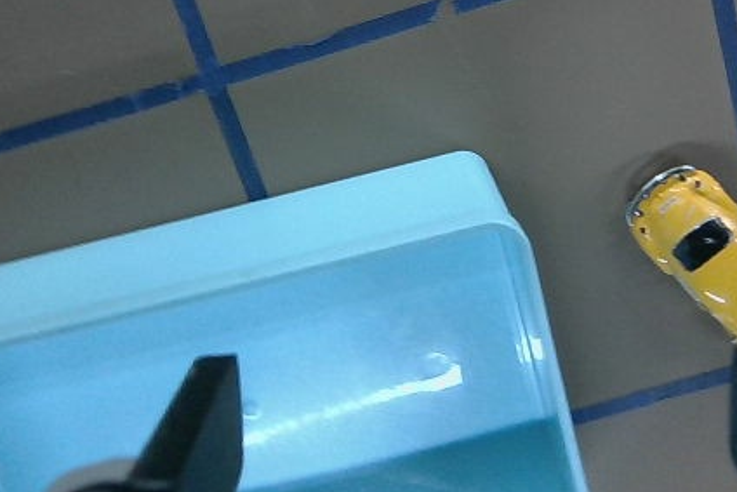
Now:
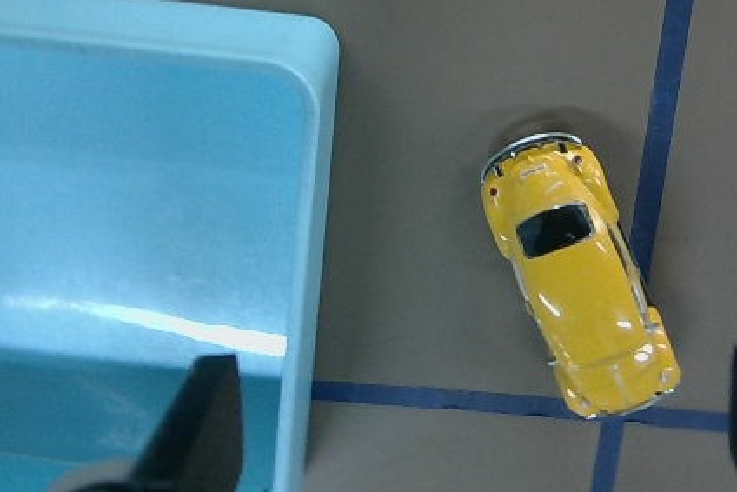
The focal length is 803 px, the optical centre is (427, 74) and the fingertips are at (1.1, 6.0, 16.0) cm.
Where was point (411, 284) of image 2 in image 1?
[600, 317]
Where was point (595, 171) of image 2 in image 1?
[713, 186]
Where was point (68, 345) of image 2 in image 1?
[355, 457]
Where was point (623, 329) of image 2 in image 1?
out of view
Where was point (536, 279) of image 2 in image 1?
[699, 283]
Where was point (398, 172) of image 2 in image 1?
[562, 239]
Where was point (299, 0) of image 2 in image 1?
[443, 142]
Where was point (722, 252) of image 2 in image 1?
out of view
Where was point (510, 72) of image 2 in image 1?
[620, 135]
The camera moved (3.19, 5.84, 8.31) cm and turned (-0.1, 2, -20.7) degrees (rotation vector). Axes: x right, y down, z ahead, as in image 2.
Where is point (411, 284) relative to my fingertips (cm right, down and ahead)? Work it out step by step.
Same point in image 1: (600, 317)
Lens distortion: small
With the camera's turn undone = (600, 317) rotated by (0.1, -2, 20.7) degrees = (475, 355)
Parallax in y = 355 - 284 = 71 px
Pixels from centre = 355 - 74 = 281 px
Depth = (focal length · move down - pixels from centre · move ahead) / parallax = (803 · 5.84 - 281 · 8.31) / 71 = (4689.52 - 2335.11) / 71 = 2354.41 / 71 = 33.2 cm
Right of the camera = (x - centre x) · depth / focal length = (411 - 427) · 33.2 / 803 = -0.7 cm
Down from the camera = (y - centre y) · depth / focal length = (284 - 74) · 33.2 / 803 = 8.7 cm
Offset = (right, down, depth) - fingertips = (-0.7, 8.7, 33.2) - (1.1, 6.0, 16.0) = (-1.8, 2.7, 17.2) cm
Between the fingers? no
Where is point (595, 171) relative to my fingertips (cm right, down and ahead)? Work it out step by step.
Same point in image 1: (713, 186)
Lens distortion: small
With the camera's turn undone = (713, 186) rotated by (0.1, -2, 20.7) degrees = (625, 271)
Parallax in y = 271 - 171 = 100 px
Pixels from centre = 271 - 74 = 197 px
Depth = (focal length · move down - pixels from centre · move ahead) / parallax = (803 · 5.84 - 197 · 8.31) / 100 = (4689.52 - 1637.07) / 100 = 3052.45 / 100 = 30.5 cm
Right of the camera = (x - centre x) · depth / focal length = (595 - 427) · 30.5 / 803 = 6.4 cm
Down from the camera = (y - centre y) · depth / focal length = (171 - 74) · 30.5 / 803 = 3.7 cm
Offset = (right, down, depth) - fingertips = (6.4, 3.7, 30.5) - (1.1, 6.0, 16.0) = (5.3, -2.3, 14.5) cm
Between the fingers? no
